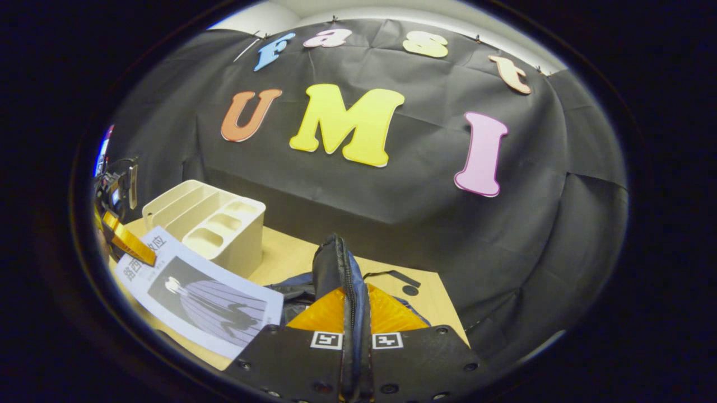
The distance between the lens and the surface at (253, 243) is 15.5 inches.
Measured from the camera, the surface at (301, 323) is 3.2 inches away.
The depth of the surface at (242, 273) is 14.1 inches.
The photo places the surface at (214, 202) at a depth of 14.7 inches.
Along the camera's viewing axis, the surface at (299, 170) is 23.1 inches out.
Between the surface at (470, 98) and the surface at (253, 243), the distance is 32.4 inches.
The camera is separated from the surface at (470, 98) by 15.6 inches.
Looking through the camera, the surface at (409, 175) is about 20.4 inches away.
